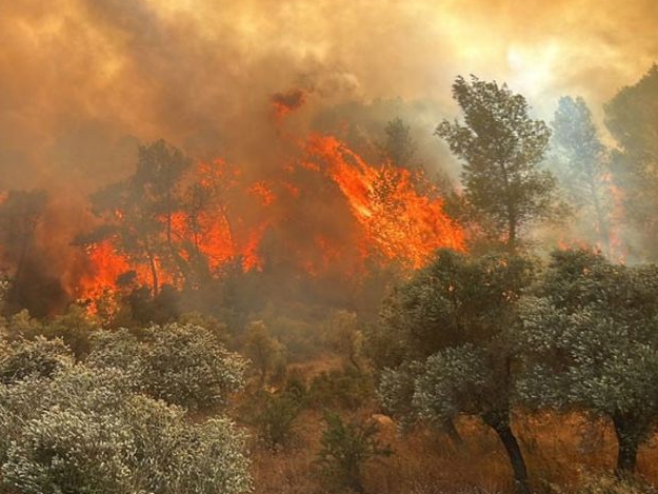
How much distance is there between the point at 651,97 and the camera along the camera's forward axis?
6401cm

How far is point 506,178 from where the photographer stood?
5300 cm

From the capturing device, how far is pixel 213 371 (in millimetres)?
32493

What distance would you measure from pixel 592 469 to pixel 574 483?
2.34 meters

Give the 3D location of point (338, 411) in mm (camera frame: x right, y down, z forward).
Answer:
(400, 10364, 42554)

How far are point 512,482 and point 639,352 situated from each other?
8.95 metres

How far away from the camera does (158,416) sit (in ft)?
49.3

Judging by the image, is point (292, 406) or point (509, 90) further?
point (509, 90)

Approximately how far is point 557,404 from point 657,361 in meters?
3.50

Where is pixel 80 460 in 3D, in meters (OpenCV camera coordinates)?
(-4.74, 4.04, 12.17)

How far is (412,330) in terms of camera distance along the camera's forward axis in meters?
30.1

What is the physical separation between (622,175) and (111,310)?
5385 centimetres

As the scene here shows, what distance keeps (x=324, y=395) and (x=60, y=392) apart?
96.0 ft

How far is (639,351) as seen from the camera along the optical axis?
2357cm

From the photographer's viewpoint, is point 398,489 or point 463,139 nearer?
point 398,489

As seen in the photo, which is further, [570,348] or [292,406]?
[292,406]

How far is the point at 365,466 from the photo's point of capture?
31872 mm

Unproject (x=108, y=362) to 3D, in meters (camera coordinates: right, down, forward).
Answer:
(-10.83, 5.64, 31.15)

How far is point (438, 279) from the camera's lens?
2984 centimetres

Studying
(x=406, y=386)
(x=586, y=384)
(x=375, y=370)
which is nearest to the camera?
(x=586, y=384)

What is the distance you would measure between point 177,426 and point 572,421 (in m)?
27.6

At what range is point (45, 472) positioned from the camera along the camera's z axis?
1199cm

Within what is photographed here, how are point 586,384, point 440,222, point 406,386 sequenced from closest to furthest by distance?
point 586,384 → point 406,386 → point 440,222
